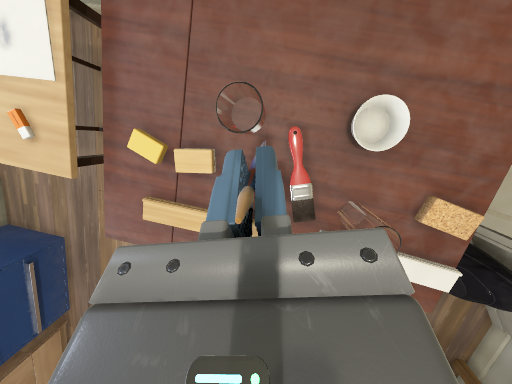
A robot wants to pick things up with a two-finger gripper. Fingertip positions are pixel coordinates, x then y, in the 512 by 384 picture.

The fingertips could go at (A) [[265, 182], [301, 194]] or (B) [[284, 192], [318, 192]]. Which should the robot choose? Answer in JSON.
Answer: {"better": "B", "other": "finger_hits_object"}

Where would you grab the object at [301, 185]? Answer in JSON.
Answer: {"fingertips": [[285, 183], [315, 183]]}

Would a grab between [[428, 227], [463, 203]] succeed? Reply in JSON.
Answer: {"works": true}

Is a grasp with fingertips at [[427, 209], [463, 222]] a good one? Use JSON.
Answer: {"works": false, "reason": "too_narrow"}

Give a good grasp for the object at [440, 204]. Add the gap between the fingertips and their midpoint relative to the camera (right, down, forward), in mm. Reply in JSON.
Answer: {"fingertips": [[434, 231], [456, 200]], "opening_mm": 83, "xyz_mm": [430, 55, 457]}

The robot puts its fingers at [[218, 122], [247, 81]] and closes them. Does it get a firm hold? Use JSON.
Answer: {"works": true}

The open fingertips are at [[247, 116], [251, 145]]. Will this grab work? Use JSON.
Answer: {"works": true}

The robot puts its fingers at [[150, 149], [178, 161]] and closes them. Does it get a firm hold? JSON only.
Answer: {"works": false, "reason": "finger_hits_object"}

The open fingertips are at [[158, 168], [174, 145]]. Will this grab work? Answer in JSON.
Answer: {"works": false, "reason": "slips"}

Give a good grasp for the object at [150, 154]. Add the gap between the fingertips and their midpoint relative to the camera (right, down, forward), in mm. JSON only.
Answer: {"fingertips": [[148, 161], [159, 134]], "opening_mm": 73, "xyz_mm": [-247, -105, 487]}

